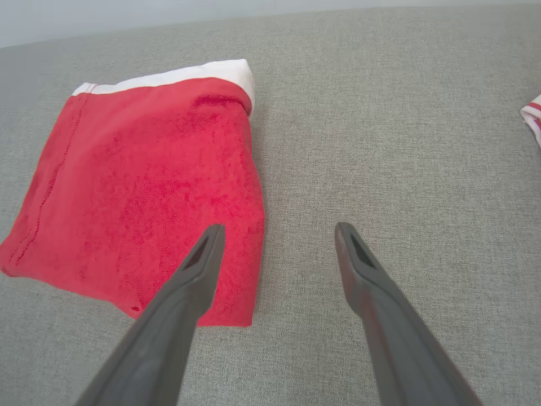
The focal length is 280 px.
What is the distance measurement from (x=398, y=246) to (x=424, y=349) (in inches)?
5.30

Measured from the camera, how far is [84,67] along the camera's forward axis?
345 millimetres

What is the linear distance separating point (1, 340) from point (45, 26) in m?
0.587

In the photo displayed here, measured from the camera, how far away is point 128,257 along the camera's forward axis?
0.173 meters

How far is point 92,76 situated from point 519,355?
1.516ft

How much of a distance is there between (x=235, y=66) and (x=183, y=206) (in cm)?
10.4

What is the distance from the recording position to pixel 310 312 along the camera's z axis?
0.587 feet

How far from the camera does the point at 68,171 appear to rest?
7.66 inches

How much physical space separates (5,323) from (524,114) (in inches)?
17.90

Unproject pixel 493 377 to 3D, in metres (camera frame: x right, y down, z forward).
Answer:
(0.133, 0.104, 0.144)

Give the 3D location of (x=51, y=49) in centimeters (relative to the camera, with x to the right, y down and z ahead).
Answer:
(-29.3, -20.6, 39.1)

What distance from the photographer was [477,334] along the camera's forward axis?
0.502ft

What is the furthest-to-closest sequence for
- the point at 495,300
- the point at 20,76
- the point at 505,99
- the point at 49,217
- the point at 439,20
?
1. the point at 20,76
2. the point at 439,20
3. the point at 505,99
4. the point at 49,217
5. the point at 495,300

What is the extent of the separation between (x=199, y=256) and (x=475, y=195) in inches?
7.57

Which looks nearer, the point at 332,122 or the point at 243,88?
the point at 243,88

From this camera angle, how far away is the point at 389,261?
0.179 m

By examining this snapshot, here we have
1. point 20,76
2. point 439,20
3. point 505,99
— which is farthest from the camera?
point 20,76

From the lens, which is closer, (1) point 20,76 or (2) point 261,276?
(2) point 261,276

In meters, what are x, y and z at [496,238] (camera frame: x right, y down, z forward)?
(0.150, 0.023, 0.170)

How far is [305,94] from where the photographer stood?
25.4 cm

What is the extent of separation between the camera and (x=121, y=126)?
0.192 m

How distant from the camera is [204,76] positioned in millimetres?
198

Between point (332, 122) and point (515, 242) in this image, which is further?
point (332, 122)
